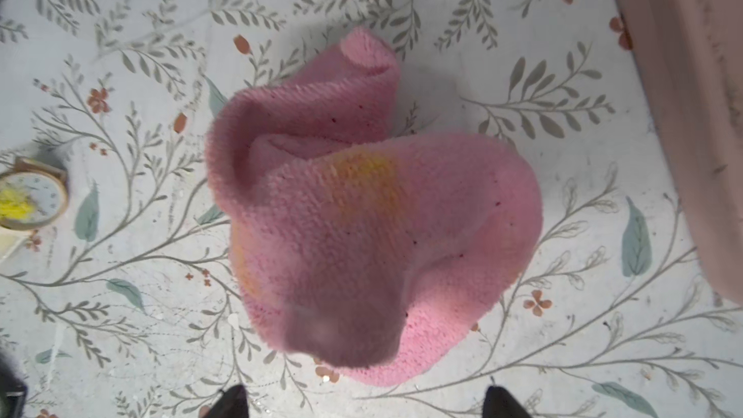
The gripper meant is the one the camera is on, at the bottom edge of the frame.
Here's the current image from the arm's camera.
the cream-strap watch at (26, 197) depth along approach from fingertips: 97 millimetres
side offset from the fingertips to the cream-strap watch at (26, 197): 180 millimetres to the left
